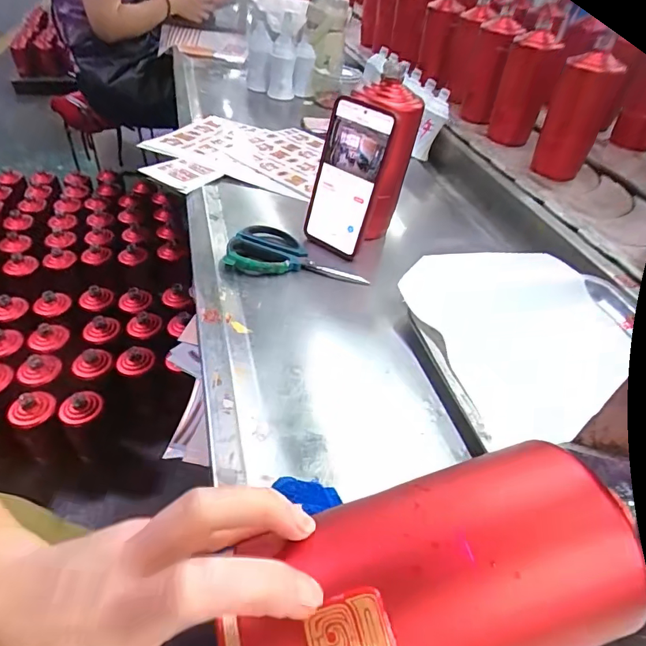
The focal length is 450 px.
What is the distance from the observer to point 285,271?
20.30 inches

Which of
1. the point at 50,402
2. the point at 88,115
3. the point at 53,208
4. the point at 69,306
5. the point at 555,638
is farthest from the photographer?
the point at 88,115

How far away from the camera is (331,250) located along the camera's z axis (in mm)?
563

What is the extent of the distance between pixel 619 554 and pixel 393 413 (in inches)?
8.28

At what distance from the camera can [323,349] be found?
0.428 meters

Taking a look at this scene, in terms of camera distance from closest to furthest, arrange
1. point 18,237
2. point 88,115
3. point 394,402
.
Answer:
point 394,402
point 18,237
point 88,115

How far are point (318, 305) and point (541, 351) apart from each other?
261 mm

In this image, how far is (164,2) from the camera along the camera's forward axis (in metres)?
1.261

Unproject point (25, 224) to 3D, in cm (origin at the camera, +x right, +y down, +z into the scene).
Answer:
(-85.3, -28.3, 129.2)

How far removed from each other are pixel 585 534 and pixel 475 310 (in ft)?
1.120

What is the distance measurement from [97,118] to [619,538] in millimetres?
1731

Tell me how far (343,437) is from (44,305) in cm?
94.7

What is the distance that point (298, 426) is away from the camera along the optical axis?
1.200 feet

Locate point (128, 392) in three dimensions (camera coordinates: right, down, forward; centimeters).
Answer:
(-48.3, 17.2, 112.0)

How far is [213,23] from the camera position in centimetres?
134.6

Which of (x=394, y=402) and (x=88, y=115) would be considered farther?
(x=88, y=115)

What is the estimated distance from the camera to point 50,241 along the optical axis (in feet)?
3.948

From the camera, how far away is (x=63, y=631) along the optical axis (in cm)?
16.2

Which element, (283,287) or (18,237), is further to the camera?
(18,237)

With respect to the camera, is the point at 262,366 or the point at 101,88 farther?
the point at 101,88

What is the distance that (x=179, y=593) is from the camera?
0.472 ft

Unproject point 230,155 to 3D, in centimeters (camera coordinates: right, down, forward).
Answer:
(-15.3, -27.6, 74.1)

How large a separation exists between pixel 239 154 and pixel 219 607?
70.9 cm
